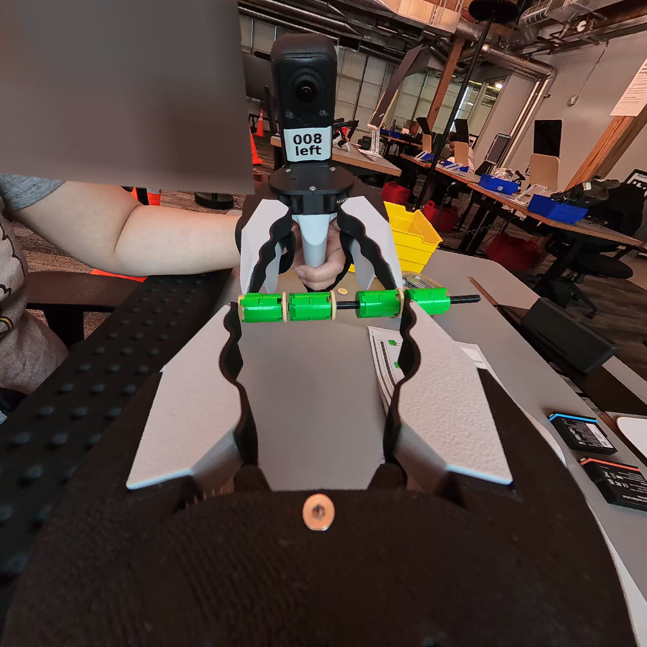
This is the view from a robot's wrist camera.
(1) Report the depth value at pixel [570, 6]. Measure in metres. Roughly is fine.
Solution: Maybe 3.40 m.
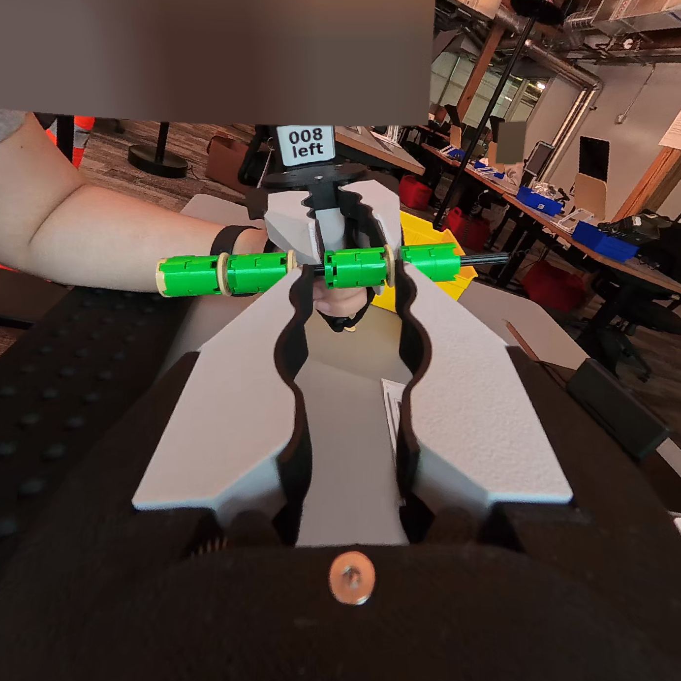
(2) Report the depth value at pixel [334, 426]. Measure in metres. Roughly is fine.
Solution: Maybe 0.36 m.
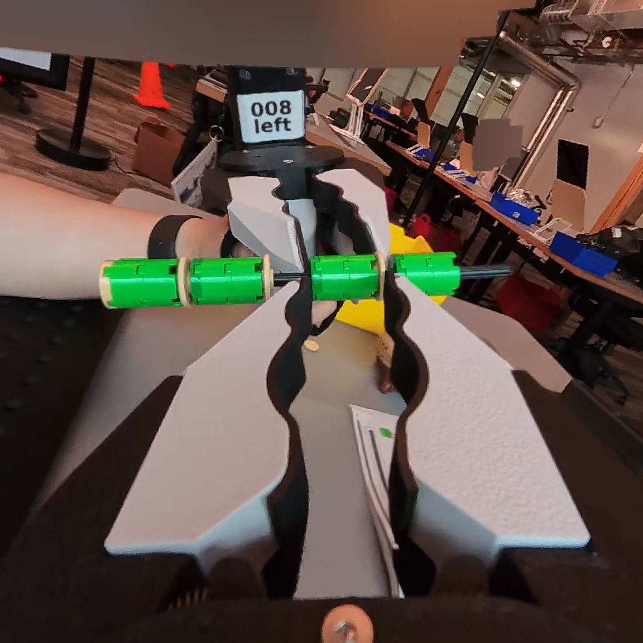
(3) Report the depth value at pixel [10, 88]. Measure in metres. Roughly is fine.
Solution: Maybe 3.24 m.
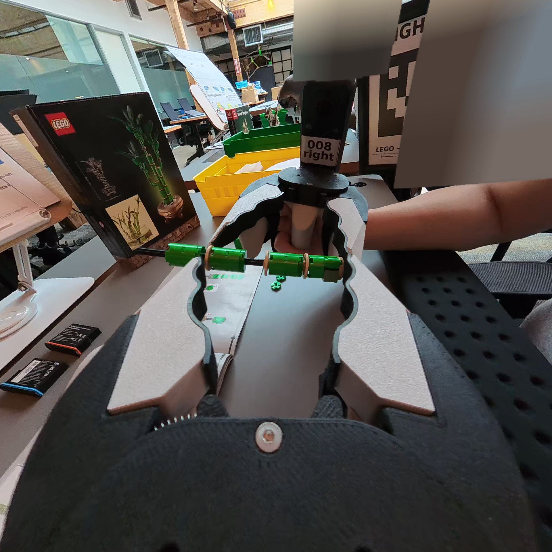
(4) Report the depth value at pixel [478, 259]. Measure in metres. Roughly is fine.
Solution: Maybe 1.31 m.
